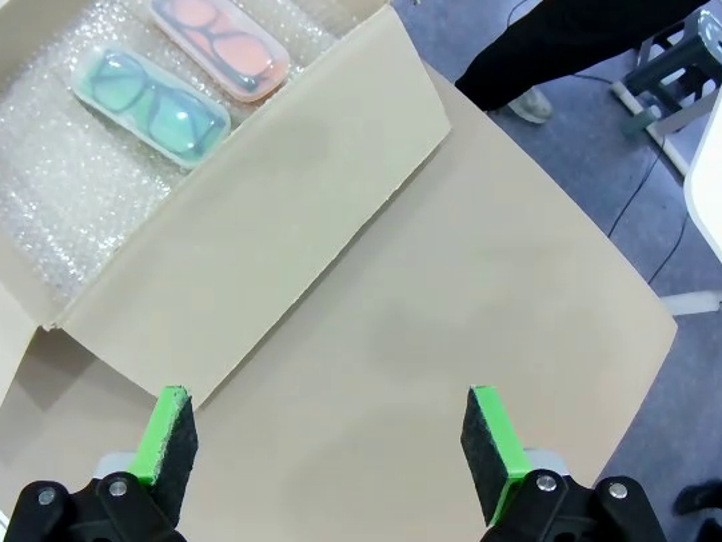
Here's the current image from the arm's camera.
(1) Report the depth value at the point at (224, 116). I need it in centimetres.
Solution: 38.3 centimetres
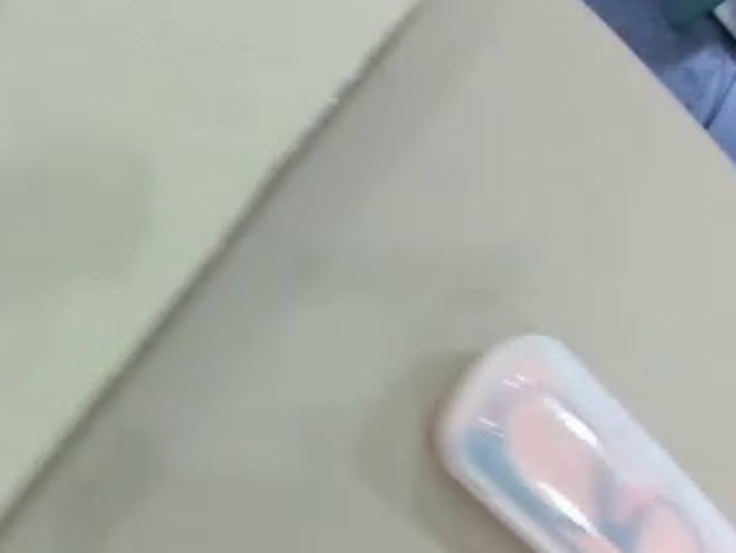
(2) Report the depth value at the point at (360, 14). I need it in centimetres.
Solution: 31.8 centimetres
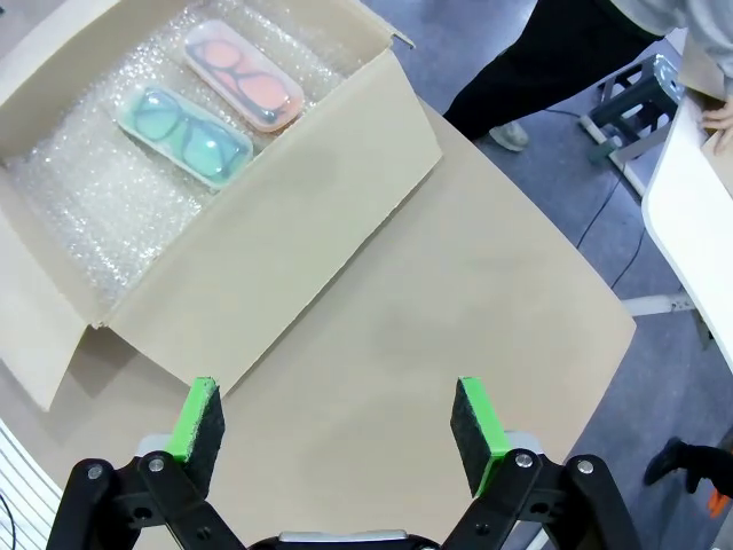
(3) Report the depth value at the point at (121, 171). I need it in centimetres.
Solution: 36.6 centimetres
